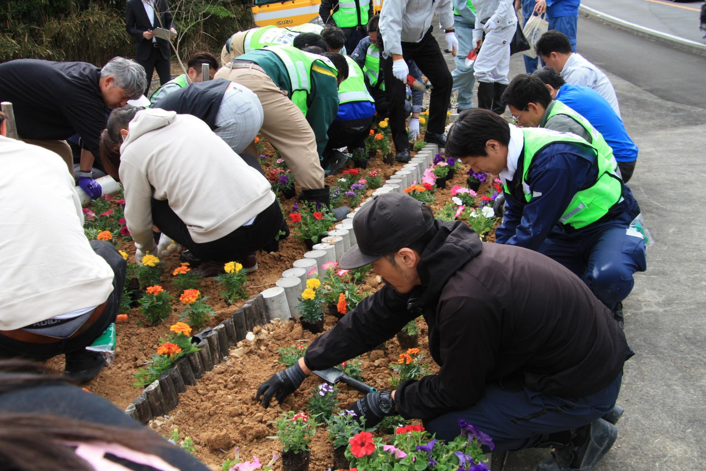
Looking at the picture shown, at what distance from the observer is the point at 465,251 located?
201 centimetres

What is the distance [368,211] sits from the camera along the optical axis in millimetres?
2051

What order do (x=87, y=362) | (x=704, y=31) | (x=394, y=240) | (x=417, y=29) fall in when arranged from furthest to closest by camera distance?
(x=704, y=31) → (x=417, y=29) → (x=87, y=362) → (x=394, y=240)

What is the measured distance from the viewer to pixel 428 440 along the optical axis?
7.36 feet

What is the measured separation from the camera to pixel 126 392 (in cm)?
277

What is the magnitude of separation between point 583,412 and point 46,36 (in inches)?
353

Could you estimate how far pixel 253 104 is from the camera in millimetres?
3924

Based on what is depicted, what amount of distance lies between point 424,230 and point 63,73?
120 inches

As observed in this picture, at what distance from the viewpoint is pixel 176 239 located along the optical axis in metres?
3.49

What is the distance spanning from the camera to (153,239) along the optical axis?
3.69 meters

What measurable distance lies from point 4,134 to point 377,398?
6.95 ft

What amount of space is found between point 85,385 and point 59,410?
2.22 metres

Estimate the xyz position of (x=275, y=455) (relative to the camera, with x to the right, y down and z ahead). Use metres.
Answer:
(-0.32, 0.90, 2.31)

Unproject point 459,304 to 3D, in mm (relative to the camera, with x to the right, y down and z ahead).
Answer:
(368, 239, 1951)

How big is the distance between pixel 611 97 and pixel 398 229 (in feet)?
12.6

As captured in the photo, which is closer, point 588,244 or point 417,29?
point 588,244

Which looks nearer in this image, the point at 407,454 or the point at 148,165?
the point at 407,454

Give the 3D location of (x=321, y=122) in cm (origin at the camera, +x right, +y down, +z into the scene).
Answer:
(-28, -97, 484)

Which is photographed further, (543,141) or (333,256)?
(333,256)

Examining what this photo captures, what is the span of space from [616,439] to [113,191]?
4296mm

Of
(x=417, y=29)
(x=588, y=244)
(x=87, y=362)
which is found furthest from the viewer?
(x=417, y=29)

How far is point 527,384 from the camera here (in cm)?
222

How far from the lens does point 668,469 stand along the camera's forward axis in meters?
2.44
